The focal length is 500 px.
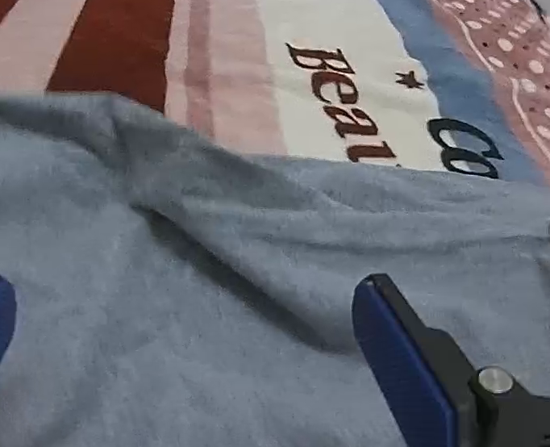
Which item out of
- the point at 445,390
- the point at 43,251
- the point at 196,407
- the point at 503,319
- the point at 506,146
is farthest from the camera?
the point at 506,146

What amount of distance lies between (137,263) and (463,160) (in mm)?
247

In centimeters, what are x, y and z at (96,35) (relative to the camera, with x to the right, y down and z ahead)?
(-12.7, -13.4, 32.0)

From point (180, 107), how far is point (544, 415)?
10.33 inches

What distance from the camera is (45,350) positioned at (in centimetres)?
14.8

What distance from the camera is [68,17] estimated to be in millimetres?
329

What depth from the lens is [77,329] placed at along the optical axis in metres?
0.164

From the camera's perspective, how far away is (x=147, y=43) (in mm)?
327

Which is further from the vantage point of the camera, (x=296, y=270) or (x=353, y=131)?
(x=353, y=131)

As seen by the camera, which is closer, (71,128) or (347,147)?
(71,128)

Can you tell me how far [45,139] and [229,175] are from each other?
0.087 metres

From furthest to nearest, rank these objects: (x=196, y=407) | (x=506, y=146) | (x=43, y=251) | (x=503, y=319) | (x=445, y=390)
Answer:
(x=506, y=146), (x=503, y=319), (x=43, y=251), (x=196, y=407), (x=445, y=390)

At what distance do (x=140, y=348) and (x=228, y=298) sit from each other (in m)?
0.043

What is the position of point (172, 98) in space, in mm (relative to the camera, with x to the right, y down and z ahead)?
(-63, -77, 294)

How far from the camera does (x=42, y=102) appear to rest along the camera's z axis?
0.685ft

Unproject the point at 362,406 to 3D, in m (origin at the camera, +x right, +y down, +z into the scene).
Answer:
(0.035, 0.070, 0.178)

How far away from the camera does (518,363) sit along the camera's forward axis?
0.747 feet

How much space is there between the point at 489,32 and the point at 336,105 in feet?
1.030

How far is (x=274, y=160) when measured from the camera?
266mm

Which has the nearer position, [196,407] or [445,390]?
[445,390]

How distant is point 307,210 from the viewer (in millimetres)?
235

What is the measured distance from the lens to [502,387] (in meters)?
0.079

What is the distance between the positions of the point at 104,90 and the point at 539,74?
1.505 ft
